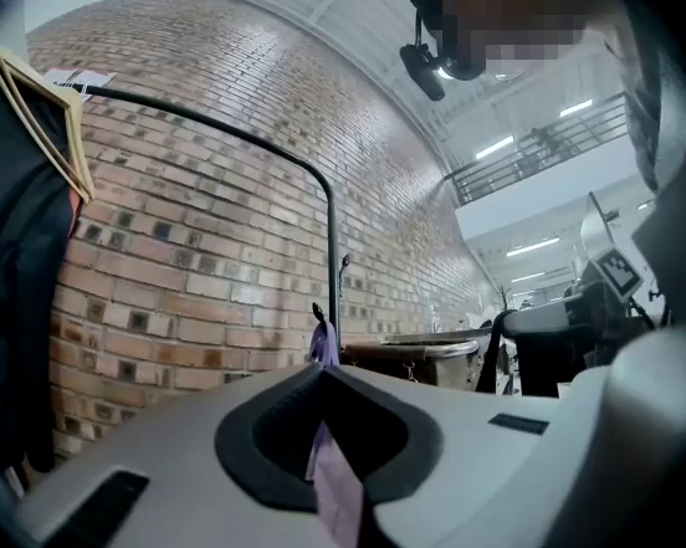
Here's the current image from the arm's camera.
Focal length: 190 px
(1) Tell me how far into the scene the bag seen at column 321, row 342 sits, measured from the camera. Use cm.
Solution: roughly 37.0 cm
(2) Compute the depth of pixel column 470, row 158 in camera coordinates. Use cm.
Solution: roughly 454.5 cm
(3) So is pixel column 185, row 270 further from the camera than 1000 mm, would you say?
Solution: no
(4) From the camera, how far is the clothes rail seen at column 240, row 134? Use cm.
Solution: roughly 36.2 cm
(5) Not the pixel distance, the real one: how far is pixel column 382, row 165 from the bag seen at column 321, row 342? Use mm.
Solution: roughly 1485 mm
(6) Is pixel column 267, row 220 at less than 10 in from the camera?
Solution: no
